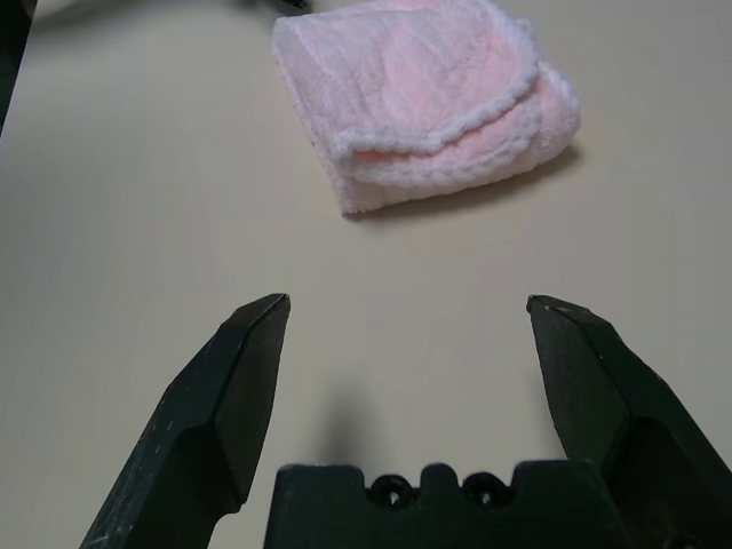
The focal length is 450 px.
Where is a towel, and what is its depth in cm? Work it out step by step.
Position in the image: (428, 97)
Opposite edges: (302, 119), (551, 66)
Size in the image = √((551 − 302)² + (119 − 66)²) = 255 px
Real size ≈ 12.9 cm
Distance from the camera = focal length × real size ÷ size in the image = 450 × 12.9 ÷ 255 = 22.8 cm
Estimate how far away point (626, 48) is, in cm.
29.9
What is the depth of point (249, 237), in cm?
20.1
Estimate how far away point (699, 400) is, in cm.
15.2
